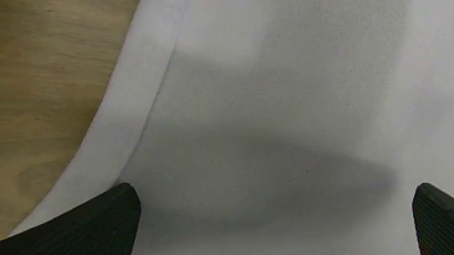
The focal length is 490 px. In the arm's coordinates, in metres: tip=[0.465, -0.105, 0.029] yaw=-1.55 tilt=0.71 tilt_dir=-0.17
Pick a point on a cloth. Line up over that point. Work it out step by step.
Cloth: pixel (384, 10)
Where the gripper would land: (267, 184)
Error right in the picture ≈ 0.037 m
Error up in the picture ≈ 0.055 m
Picture right, in the arm's axes = (cos(yaw), sin(yaw)) = (cos(-1.55), sin(-1.55)) = (0.021, -1.000)
Picture up, in the arm's axes = (-sin(yaw), cos(yaw)) = (1.000, 0.021)
Move = error right × picture right + error up × picture up = 0.037 × (0.021, -1.000) + 0.055 × (1.000, 0.021) = (0.056, -0.036) m
Goal = tip + move = (0.465, -0.105) + (0.056, -0.036) = (0.521, -0.141) m
Distance to move = √(0.056² + (-0.036)²) = 0.067 m
Already lined up (within 0.02 m)? 0.067 ≥ 0.02, so no
